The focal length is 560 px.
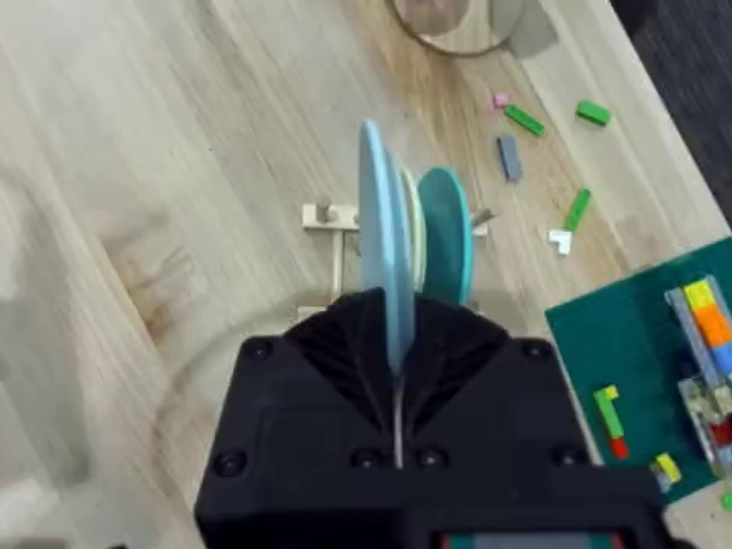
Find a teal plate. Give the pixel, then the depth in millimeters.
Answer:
(446, 235), 296 millimeters

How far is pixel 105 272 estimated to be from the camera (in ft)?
1.219

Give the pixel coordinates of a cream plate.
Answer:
[415,229]

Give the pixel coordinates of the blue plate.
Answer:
(382,229)

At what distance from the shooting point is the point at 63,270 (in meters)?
0.369

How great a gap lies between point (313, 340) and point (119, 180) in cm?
27.9

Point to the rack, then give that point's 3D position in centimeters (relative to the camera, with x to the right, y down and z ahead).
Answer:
[333,217], at (-2.2, -3.9, 38.2)

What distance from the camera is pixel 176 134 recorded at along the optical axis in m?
0.381

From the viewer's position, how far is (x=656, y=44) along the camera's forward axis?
1362 mm

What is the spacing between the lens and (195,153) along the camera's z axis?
0.381m

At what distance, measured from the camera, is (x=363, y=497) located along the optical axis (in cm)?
10.0

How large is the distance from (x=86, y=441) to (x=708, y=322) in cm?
39.4

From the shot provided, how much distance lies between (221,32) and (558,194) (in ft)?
0.867

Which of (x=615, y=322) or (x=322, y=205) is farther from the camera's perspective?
(x=615, y=322)

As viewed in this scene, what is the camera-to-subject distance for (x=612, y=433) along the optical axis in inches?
14.75

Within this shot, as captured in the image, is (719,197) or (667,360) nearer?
(667,360)

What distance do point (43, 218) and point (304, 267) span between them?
0.170 meters

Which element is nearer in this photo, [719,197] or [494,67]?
[494,67]

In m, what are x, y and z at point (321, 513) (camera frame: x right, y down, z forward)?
(-0.008, 0.042, 0.100)

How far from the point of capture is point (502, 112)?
1.318ft

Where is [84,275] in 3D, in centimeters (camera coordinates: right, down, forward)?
(-18.2, 0.0, 37.0)
